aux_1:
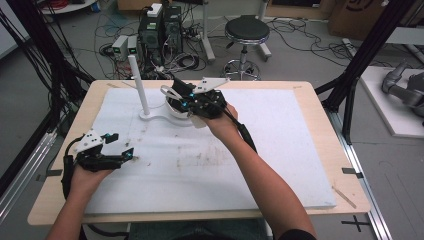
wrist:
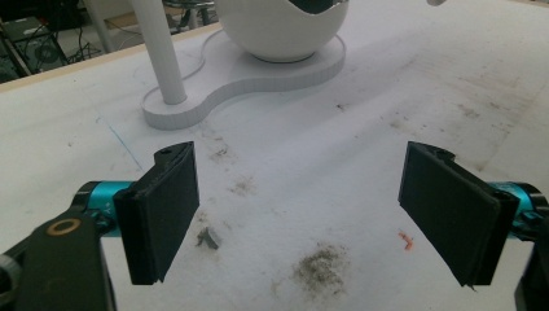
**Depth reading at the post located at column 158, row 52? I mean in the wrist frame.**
Roughly 22 centimeters

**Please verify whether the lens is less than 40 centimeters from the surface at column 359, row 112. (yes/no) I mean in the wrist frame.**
Yes

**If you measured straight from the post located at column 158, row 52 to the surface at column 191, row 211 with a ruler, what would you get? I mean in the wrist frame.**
Roughly 17 centimeters

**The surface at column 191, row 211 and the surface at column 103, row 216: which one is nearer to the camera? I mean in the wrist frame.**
The surface at column 103, row 216

